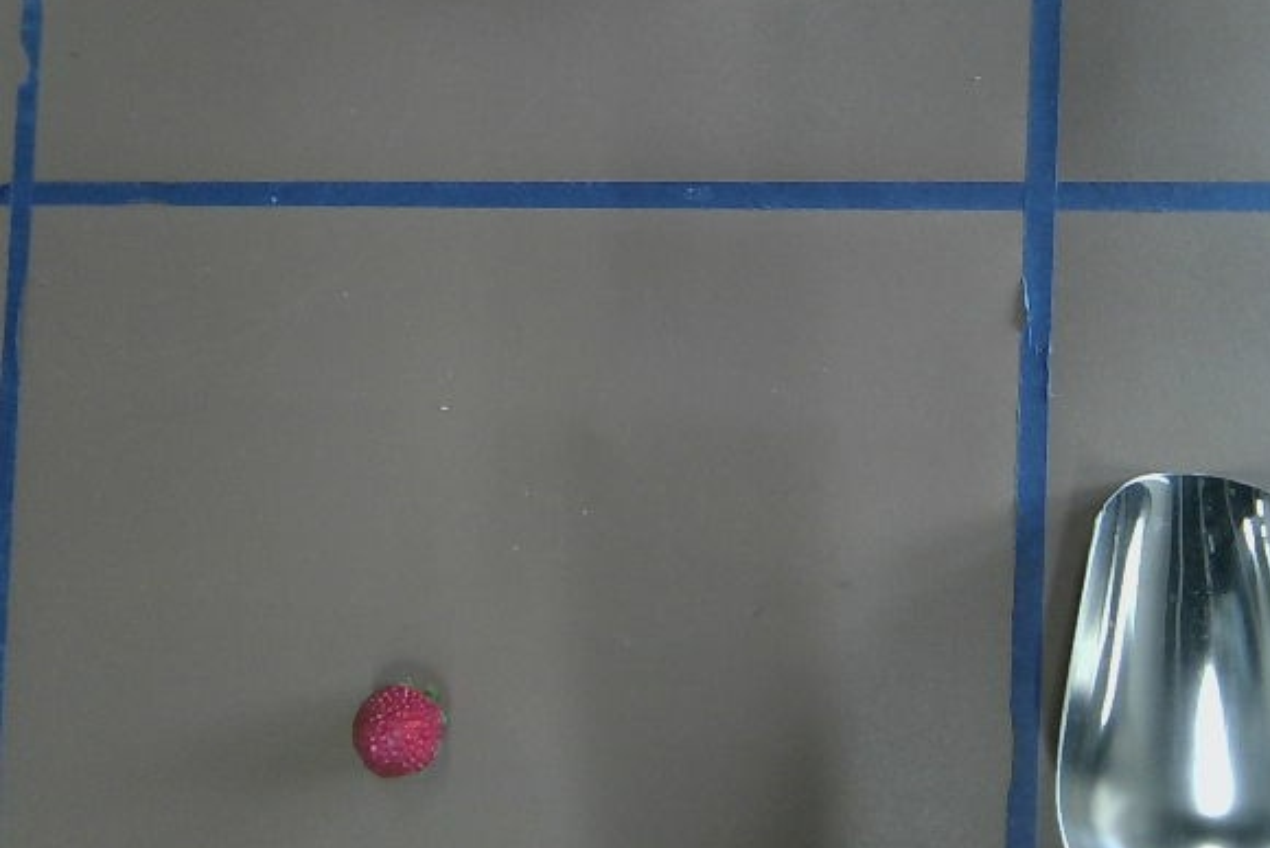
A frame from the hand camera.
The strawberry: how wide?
About 31 millimetres.
